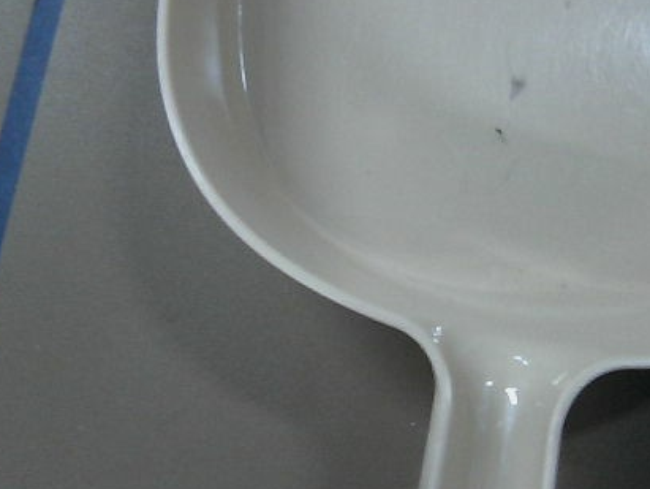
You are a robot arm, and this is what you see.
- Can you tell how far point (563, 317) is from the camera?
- 21.7 cm
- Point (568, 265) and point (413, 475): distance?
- 8.2 cm
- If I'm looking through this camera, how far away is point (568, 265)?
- 22.5 cm
